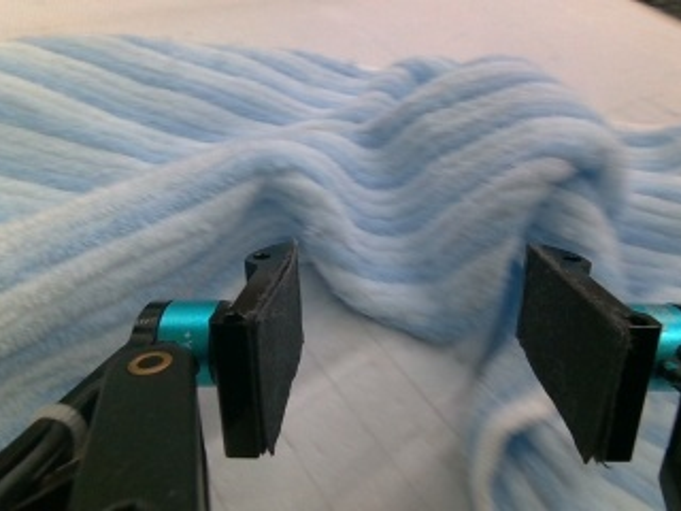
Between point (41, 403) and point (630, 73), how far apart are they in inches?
15.45

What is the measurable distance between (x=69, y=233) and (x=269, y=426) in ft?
0.297

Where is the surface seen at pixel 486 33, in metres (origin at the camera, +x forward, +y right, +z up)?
(0.336, 0.108, 0.165)

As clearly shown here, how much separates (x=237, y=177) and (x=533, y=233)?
10.0cm

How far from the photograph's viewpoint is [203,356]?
3.03 inches

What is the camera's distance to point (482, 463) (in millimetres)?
122

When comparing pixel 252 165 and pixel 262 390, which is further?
pixel 252 165

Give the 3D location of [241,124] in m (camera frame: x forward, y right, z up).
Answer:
(0.210, -0.044, 0.059)

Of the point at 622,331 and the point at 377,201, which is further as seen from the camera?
the point at 377,201

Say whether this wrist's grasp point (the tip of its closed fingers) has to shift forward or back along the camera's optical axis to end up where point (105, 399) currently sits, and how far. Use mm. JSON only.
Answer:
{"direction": "back", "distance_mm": 52}

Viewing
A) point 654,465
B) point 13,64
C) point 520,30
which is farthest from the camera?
point 520,30

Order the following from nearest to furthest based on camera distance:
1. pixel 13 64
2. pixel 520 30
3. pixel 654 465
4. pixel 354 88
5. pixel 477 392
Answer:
pixel 654 465 → pixel 477 392 → pixel 13 64 → pixel 354 88 → pixel 520 30

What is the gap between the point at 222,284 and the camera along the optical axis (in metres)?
0.146

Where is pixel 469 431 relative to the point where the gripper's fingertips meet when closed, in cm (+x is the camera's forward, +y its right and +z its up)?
(1.6, 2.1, -4.2)

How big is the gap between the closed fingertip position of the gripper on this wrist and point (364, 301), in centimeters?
4.0

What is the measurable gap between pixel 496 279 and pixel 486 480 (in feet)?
0.192

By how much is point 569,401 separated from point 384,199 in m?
0.108

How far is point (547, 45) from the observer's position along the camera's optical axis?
0.336 m

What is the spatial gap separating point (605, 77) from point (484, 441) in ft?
0.970

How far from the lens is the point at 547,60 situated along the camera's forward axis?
316 millimetres

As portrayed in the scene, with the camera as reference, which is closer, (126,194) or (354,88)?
(126,194)

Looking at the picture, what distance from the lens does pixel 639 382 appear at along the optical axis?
6.9 centimetres

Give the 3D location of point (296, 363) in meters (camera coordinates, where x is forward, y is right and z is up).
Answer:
(0.099, -0.009, -0.023)

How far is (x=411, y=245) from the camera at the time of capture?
0.163 meters

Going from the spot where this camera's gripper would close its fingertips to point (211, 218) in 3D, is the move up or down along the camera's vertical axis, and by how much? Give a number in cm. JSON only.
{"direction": "up", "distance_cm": 1.9}

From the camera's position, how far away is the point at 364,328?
0.486ft

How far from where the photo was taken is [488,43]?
1.055 ft
